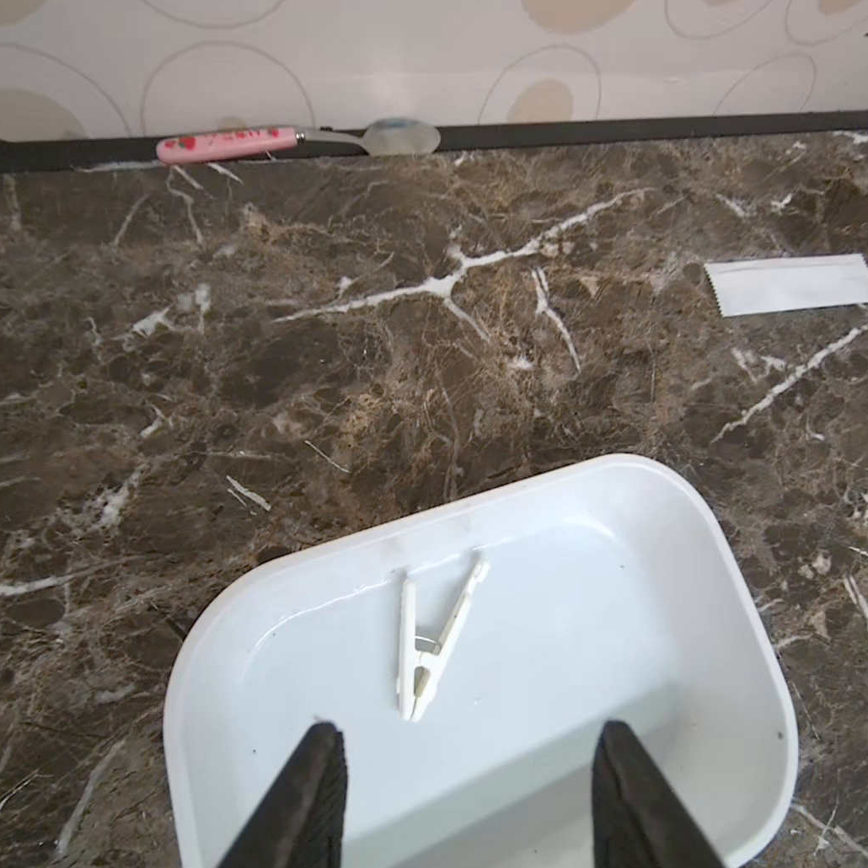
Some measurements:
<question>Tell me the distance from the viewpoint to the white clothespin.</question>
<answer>26.9 cm.</answer>
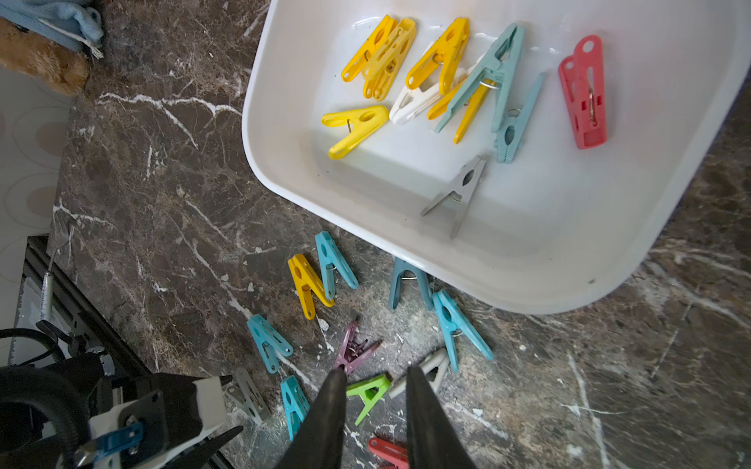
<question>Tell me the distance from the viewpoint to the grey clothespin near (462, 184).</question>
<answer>19.4 cm.</answer>
